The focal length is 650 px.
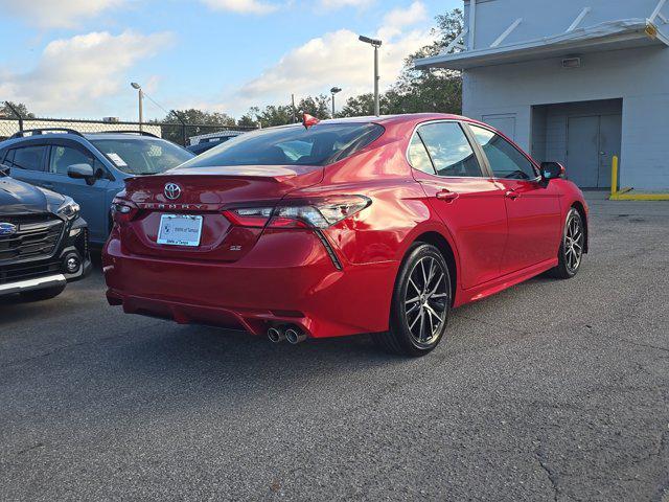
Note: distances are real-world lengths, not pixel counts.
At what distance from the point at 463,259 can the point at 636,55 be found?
54.0ft

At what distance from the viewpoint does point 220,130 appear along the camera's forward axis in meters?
26.9

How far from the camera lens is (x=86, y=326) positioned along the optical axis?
521 centimetres

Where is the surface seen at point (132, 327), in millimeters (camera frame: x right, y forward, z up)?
(-1600, 5109, -608)

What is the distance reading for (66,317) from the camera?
18.2 ft

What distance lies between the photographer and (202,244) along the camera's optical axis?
145 inches

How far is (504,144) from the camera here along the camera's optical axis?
560cm

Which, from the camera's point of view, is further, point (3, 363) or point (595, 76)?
point (595, 76)

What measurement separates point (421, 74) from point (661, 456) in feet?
135

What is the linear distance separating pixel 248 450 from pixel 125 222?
1839 millimetres

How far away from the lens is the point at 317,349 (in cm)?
439

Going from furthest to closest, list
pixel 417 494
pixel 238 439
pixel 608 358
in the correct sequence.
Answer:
pixel 608 358, pixel 238 439, pixel 417 494

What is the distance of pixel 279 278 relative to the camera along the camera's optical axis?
3.46 metres

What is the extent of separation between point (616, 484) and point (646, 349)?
1860 millimetres

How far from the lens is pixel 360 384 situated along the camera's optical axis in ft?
12.3

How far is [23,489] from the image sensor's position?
2680mm

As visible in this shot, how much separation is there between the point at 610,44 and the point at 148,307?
17.0 metres

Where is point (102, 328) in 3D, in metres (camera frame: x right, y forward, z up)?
(-1.84, 5.12, -0.62)

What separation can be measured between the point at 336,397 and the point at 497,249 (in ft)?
6.64

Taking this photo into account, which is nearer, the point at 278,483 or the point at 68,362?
the point at 278,483

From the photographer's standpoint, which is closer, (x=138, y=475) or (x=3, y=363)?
(x=138, y=475)

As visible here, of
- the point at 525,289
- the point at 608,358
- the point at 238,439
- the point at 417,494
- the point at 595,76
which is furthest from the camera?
the point at 595,76

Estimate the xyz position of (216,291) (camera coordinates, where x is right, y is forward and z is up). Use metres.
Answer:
(-0.66, 3.63, -0.23)
